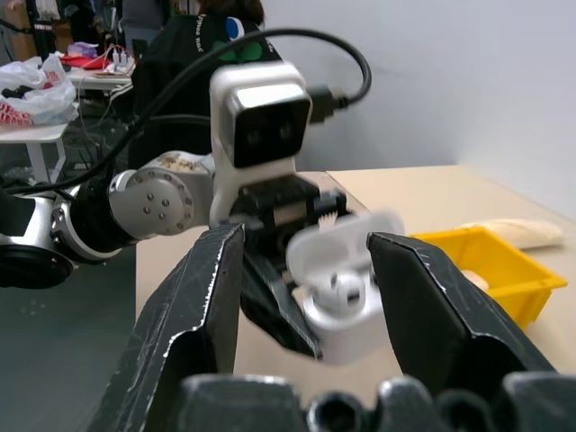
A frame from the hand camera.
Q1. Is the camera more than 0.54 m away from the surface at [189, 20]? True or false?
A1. True

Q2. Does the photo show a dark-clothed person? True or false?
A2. True

